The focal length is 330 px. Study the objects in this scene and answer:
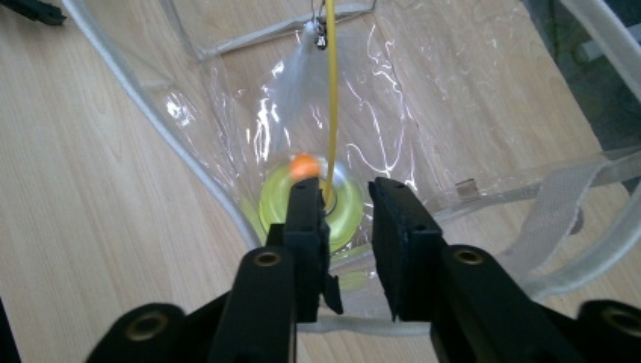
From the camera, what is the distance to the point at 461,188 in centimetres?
33.7

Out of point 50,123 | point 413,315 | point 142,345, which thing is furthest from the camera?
point 50,123

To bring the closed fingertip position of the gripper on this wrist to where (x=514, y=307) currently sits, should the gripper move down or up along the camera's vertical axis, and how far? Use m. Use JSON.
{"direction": "down", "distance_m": 0.016}

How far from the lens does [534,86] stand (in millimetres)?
367

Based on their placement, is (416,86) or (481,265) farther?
(416,86)

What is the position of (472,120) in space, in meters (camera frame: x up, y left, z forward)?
(0.066, -0.164, 0.352)

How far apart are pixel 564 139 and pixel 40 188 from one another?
1.734ft

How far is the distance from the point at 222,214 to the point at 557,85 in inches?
15.40

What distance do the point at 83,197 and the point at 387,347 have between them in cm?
31.1

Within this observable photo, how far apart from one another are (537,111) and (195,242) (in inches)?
15.15

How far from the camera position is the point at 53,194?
29.3 centimetres

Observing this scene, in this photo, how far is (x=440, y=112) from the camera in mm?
349

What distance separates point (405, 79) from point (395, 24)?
0.064 metres

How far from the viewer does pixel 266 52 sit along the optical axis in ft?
1.105

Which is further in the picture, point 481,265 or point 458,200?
point 458,200

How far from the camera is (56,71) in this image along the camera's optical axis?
311 millimetres

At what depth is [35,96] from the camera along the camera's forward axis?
12.02 inches

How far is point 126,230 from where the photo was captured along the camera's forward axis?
29.5 cm

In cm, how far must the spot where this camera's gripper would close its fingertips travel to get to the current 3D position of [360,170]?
22.0

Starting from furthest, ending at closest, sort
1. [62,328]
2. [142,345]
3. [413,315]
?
1. [62,328]
2. [413,315]
3. [142,345]

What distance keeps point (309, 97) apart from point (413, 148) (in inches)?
4.70

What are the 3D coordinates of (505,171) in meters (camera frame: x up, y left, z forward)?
(0.010, -0.197, 0.347)

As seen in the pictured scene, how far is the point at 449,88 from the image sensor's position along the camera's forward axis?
355 millimetres

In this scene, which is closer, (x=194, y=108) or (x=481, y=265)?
(x=481, y=265)

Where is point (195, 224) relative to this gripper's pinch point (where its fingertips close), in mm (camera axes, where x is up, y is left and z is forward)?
(-34, 123, 190)

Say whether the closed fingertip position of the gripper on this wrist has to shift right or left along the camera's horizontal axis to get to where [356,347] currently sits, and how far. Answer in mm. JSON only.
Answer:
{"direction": "right", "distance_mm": 25}

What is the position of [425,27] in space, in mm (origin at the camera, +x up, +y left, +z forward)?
(170, -117, 363)
